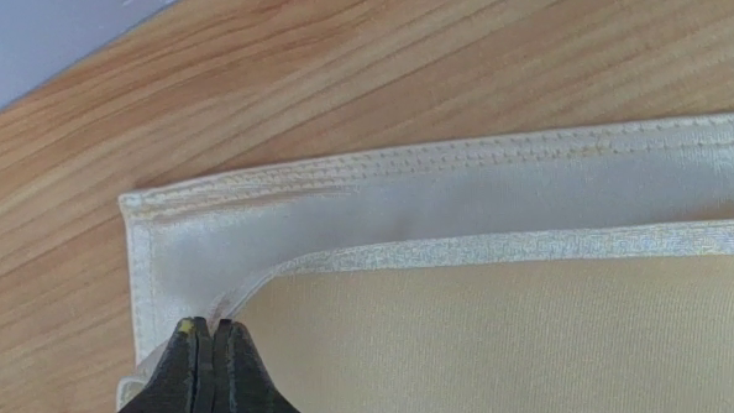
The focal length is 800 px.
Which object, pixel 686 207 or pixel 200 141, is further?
pixel 200 141

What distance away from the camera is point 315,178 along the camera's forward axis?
0.204 meters

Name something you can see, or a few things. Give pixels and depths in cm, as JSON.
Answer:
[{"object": "napkin", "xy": [624, 404], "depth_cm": 18.5}]

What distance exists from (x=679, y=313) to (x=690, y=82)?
49mm

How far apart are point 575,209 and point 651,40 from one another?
3.9 cm

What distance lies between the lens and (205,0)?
21.4cm

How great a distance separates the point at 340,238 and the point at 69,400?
93mm

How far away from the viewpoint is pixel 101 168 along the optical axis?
8.64 inches

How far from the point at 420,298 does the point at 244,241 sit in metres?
0.048

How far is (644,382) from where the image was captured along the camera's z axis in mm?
184

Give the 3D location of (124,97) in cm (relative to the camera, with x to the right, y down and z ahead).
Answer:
(-6.8, -3.1, 21.9)

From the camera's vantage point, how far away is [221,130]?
0.211 metres

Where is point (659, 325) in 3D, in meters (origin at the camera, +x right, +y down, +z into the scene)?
(0.061, 0.026, 0.184)

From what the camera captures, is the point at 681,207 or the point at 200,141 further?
the point at 200,141

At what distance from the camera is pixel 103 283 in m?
0.217

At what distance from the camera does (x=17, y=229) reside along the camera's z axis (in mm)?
225

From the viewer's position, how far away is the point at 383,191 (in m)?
0.200
